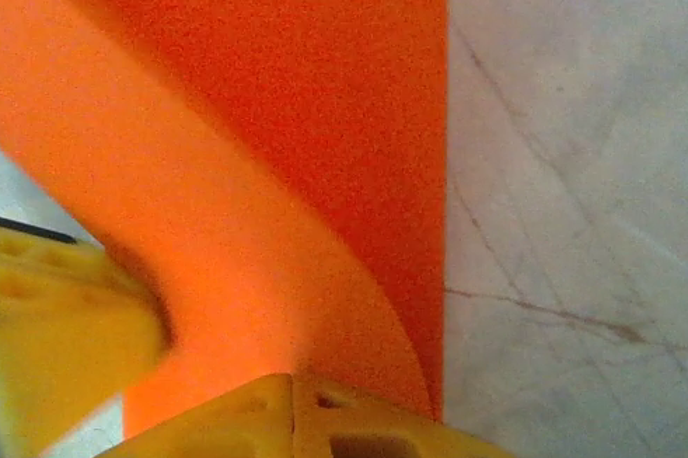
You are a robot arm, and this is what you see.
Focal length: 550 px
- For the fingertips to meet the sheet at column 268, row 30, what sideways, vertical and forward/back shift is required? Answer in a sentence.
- The sheet at column 268, row 30 is 0.4 centimeters to the left, 6.2 centimeters up and 0.4 centimeters back.
